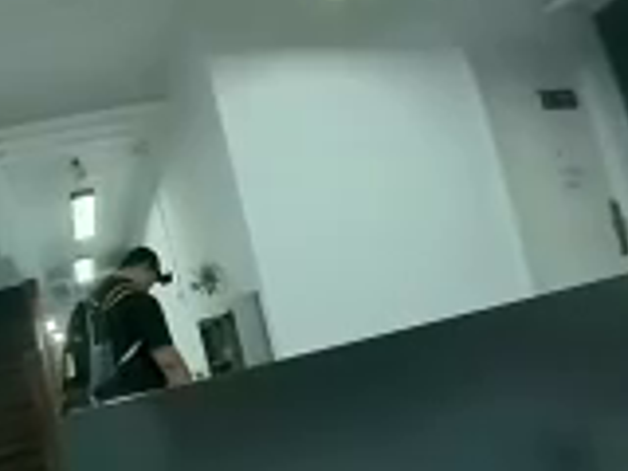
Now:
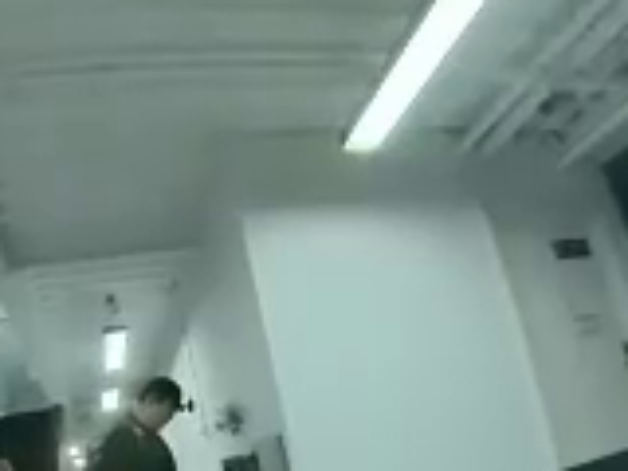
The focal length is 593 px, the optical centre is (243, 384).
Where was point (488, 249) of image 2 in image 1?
[470, 96]
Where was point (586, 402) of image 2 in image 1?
[569, 255]
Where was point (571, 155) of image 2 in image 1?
[559, 0]
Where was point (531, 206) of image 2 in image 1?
[516, 52]
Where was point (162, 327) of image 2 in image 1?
[133, 190]
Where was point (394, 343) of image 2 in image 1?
[372, 194]
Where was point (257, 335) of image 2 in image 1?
[229, 190]
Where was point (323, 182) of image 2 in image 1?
[295, 25]
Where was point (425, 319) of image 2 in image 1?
[404, 169]
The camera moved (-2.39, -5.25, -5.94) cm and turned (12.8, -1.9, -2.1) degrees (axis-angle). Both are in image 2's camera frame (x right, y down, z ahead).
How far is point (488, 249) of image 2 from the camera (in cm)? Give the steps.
In image 1: (470, 96)
Lens distortion: too large to triangulate
Depth: about 309.9 cm
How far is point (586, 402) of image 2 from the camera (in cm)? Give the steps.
In image 1: (569, 255)
Lens distortion: too large to triangulate
Depth: about 302.6 cm
